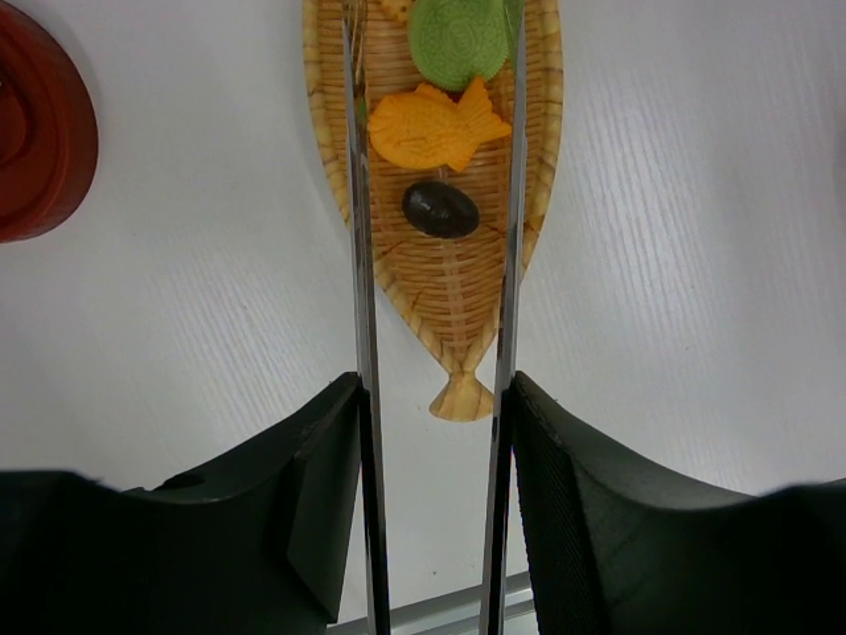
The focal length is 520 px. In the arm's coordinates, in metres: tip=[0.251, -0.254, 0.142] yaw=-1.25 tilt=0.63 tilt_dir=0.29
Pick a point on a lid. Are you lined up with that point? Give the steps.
Lid: pixel (33, 126)
Spot straight below the gripper: (431, 313)
Offset right in the image: about -0.182 m
Offset up in the image: about 0.086 m
Image right, in the arm's axes = (cos(yaw), sin(yaw)) = (cos(-1.25), sin(-1.25)) = (0.315, -0.949)
Image up, in the arm's axes = (-sin(yaw), cos(yaw)) = (0.949, 0.315)
Move = offset right * image right + offset up * image up = -0.182 * (0.315, -0.949) + 0.086 * (0.949, 0.315) = (0.024, 0.200) m
Target = tip + move = (0.251, -0.254) + (0.024, 0.200) = (0.275, -0.054) m
Length of the move = sqrt(0.024^2 + 0.200^2) = 0.201 m
Lined up (within 0.02 m)? 0.201 >= 0.02, so no
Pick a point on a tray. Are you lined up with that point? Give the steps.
Tray: pixel (456, 311)
Spot straight below the gripper: (431, 313)
Offset right in the image: about 0.011 m
Offset up in the image: about -0.001 m
Image right, in the arm's axes = (cos(yaw), sin(yaw)) = (cos(-1.25), sin(-1.25)) = (0.315, -0.949)
Image up, in the arm's axes = (-sin(yaw), cos(yaw)) = (0.949, 0.315)
Move = offset right * image right + offset up * image up = 0.011 * (0.315, -0.949) + (-0.001) * (0.949, 0.315) = (0.003, -0.011) m
Target = tip + move = (0.251, -0.254) + (0.003, -0.011) = (0.254, -0.265) m
Length of the move = sqrt(0.003^2 + (-0.011)^2) = 0.011 m
Lined up (within 0.02 m)? 0.011 < 0.02, so yes
